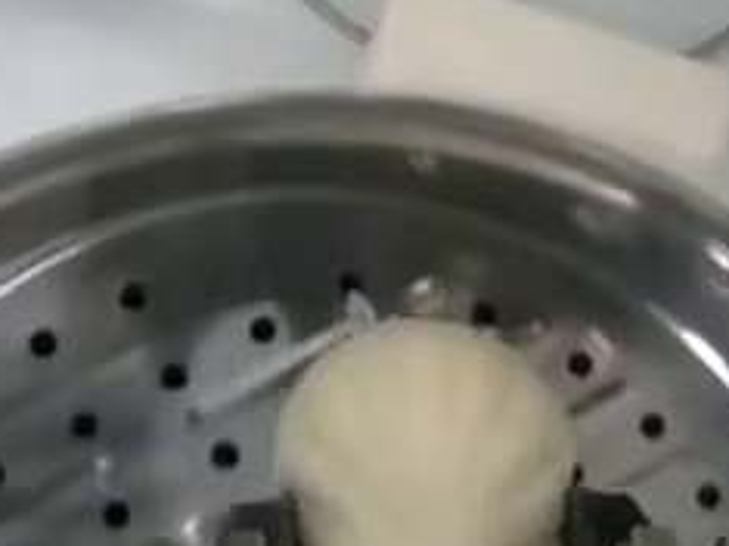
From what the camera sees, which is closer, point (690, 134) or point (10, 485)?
point (690, 134)

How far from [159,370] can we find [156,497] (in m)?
0.03

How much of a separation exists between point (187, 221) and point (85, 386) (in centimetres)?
4.8

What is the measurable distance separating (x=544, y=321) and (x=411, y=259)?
3.7 cm

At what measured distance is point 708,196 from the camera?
20.9 cm

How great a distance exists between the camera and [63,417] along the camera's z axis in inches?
9.97

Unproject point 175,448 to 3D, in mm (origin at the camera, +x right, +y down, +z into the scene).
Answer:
(-47, 43, 254)

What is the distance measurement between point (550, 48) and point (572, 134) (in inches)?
0.82

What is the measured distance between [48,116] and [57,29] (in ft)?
0.12

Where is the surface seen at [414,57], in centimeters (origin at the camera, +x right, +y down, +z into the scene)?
(1.1, -4.5, 21.5)

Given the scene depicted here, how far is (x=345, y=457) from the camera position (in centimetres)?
22.1

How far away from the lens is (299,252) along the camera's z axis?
0.26m

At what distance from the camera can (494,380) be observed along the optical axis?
226mm

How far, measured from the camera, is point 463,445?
0.718 feet

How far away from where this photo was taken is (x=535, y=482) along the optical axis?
221mm

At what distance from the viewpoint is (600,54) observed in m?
0.22

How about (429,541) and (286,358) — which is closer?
(429,541)

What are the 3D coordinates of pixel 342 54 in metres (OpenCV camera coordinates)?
(-0.009, -0.089, 0.421)

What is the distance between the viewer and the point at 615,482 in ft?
0.86

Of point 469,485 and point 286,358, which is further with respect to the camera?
point 286,358
